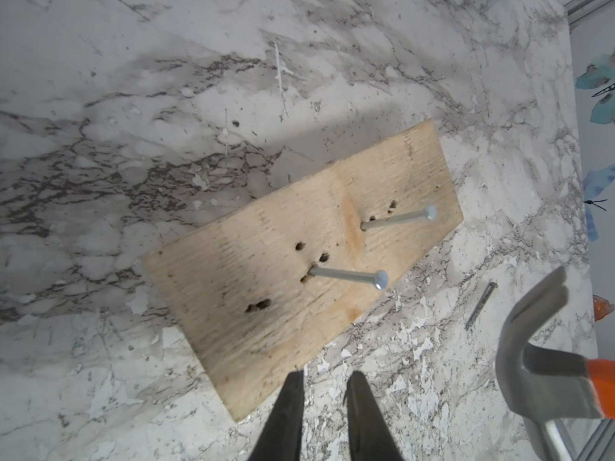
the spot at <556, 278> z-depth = 11.0 cm
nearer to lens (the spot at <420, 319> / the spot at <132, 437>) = The spot at <132, 437>
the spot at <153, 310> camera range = 13.6 cm
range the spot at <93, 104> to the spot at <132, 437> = 15.1 cm
